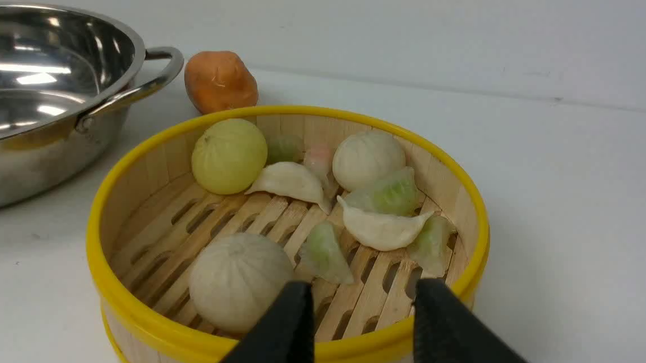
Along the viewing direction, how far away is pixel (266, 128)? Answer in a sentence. In this image, the depth of pixel (266, 128) is roughly 384 millimeters.
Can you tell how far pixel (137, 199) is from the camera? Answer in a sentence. From the viewpoint of this photo, pixel (137, 199) is 331 millimeters away.
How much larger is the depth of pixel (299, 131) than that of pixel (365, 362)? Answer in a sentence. From the viewpoint, pixel (299, 131) is farther than pixel (365, 362) by approximately 174 millimeters.
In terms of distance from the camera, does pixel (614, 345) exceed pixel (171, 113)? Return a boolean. False
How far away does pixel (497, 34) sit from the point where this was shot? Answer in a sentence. The camera's distance to pixel (497, 34) comes out to 534 millimeters.
